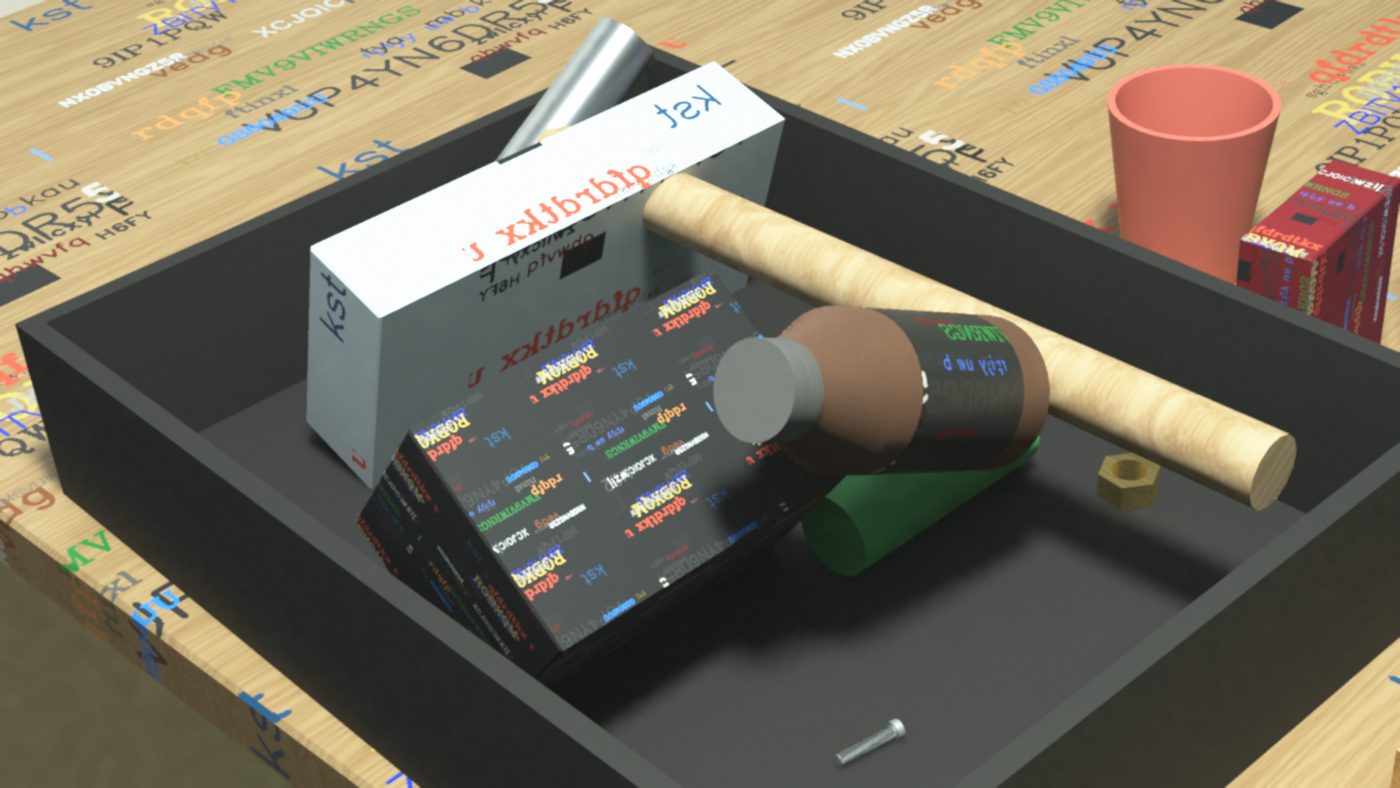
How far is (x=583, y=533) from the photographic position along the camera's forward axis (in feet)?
2.094

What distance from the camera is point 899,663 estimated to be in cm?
68.9

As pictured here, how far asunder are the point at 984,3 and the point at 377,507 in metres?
0.561

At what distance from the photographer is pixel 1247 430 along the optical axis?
64.3 cm

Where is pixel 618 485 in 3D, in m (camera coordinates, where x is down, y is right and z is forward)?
(0.028, -0.025, 0.650)

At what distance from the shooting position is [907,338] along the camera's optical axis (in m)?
0.631

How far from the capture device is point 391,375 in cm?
74.8

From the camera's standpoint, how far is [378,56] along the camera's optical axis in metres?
1.107

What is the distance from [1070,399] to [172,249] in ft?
1.477

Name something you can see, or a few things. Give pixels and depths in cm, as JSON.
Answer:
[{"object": "box", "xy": [589, 489], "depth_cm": 64.5}, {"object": "bolt", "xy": [871, 742], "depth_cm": 65.4}]

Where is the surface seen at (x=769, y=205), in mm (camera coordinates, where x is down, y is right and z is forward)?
(-78, 29, 892)

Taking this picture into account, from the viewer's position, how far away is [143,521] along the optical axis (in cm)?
74.7

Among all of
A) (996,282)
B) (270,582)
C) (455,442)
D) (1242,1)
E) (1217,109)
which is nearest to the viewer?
(455,442)

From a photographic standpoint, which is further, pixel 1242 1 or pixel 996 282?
pixel 1242 1

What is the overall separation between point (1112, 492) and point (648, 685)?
0.592ft

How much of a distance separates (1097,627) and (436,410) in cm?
25.1

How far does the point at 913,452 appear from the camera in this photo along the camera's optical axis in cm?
63.7

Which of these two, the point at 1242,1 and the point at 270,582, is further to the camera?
the point at 1242,1
